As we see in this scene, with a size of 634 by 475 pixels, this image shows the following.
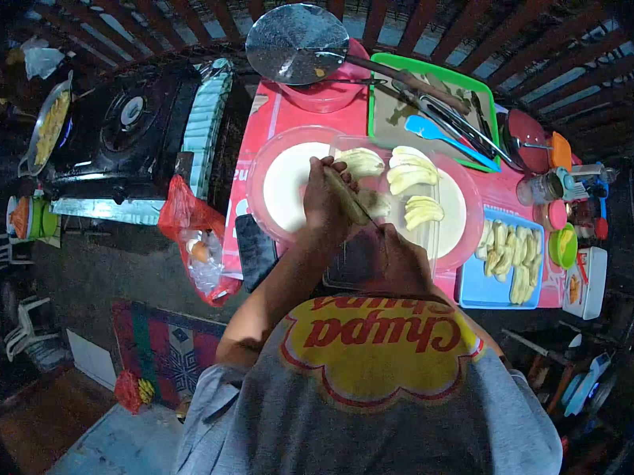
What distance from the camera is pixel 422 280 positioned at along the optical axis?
1.016ft

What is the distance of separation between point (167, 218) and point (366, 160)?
1.566ft

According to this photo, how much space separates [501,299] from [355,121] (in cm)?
58.9

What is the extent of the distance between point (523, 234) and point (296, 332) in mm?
641

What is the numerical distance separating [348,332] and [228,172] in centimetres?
61.9

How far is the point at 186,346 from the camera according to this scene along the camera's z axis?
126.8 cm

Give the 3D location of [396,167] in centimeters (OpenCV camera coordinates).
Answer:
(14.4, -12.9, 41.4)

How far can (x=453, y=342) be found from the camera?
0.646 feet

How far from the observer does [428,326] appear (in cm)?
21.6

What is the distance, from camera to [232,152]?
70.2 centimetres

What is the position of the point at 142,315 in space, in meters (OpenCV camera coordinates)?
(-1.202, 0.524, 1.291)

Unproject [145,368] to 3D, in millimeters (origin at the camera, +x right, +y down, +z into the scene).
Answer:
(-1341, 1004, 1330)

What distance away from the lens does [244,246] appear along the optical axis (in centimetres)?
50.0

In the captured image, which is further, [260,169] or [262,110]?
[262,110]

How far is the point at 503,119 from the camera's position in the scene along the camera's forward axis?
46.5 cm

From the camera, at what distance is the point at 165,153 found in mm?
461

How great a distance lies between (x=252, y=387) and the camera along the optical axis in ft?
0.562

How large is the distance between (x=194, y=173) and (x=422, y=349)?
22.91 inches

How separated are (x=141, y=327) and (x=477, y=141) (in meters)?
2.011
